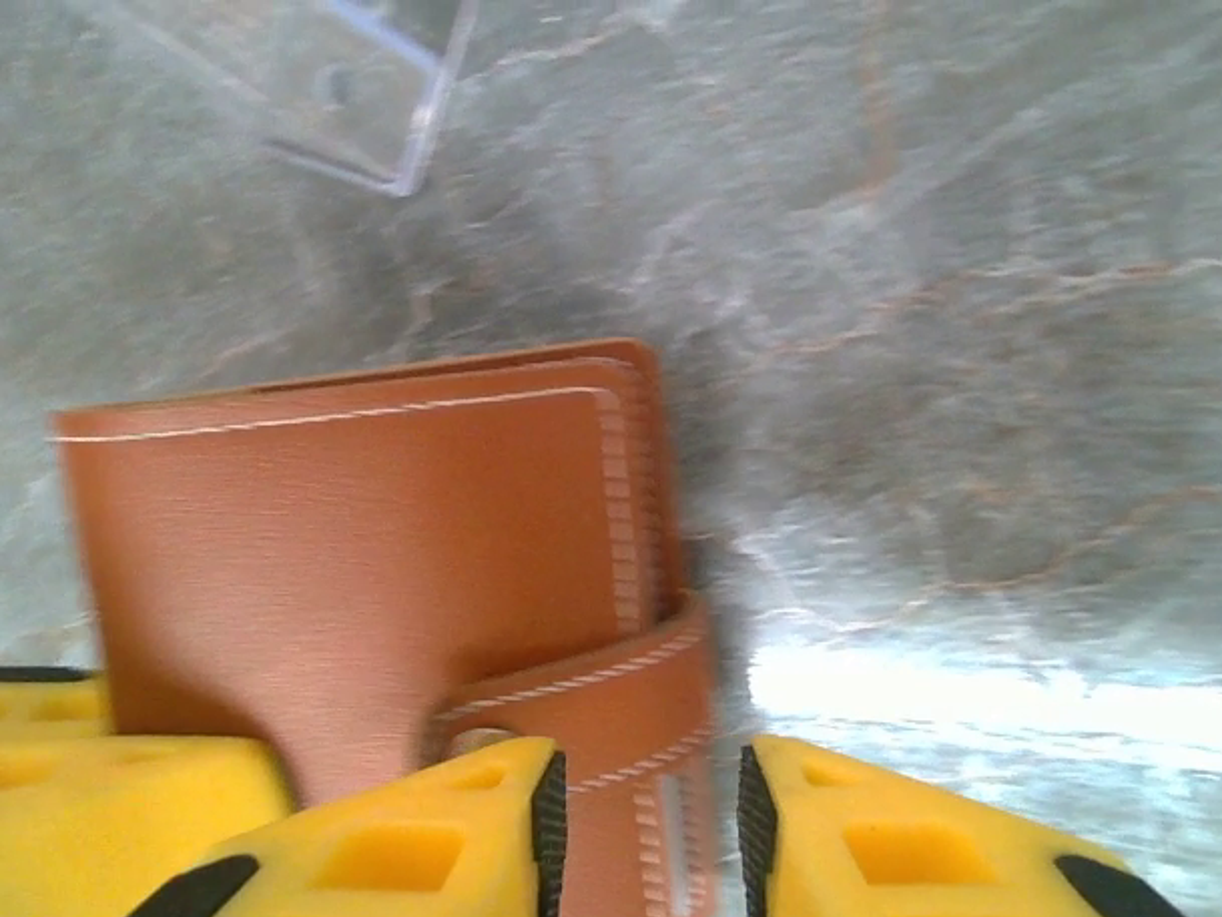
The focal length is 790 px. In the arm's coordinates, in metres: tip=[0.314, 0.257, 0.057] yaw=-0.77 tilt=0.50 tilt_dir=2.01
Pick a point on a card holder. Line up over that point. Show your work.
Card holder: pixel (362, 542)
Spot straight below the gripper: (762, 633)
Error right in the picture ≈ -0.041 m
Error up in the picture ≈ 0.023 m
Picture right, in the arm's axes = (cos(yaw), sin(yaw)) = (cos(-0.77), sin(-0.77)) = (0.718, -0.696)
Picture up, in the arm's axes = (-sin(yaw), cos(yaw)) = (0.696, 0.718)
Move = error right × picture right + error up × picture up = -0.041 × (0.718, -0.696) + 0.023 × (0.696, 0.718) = (-0.013, 0.045) m
Goal = tip + move = (0.314, 0.257) + (-0.013, 0.045) = (0.301, 0.302) m
Length of the move = √((-0.013)² + 0.045²) = 0.047 m
Lined up before the move (within 0.02 m)? 0.047 ≥ 0.02, so no
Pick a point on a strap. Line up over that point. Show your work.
Strap: pixel (613, 703)
Spot straight below the gripper: (762, 633)
Error right in the picture ≈ -0.011 m
Error up in the picture ≈ 0.000 m
Picture right, in the arm's axes = (cos(yaw), sin(yaw)) = (cos(-0.77), sin(-0.77)) = (0.718, -0.696)
Picture up, in the arm's axes = (-sin(yaw), cos(yaw)) = (0.696, 0.718)
Move = error right × picture right + error up × picture up = -0.011 × (0.718, -0.696) + 0.000 × (0.696, 0.718) = (-0.008, 0.008) m
Goal = tip + move = (0.314, 0.257) + (-0.008, 0.008) = (0.306, 0.265) m
Length of the move = √((-0.008)² + 0.008²) = 0.011 m
Lined up before the move (within 0.02 m)? 0.011 < 0.02, so yes
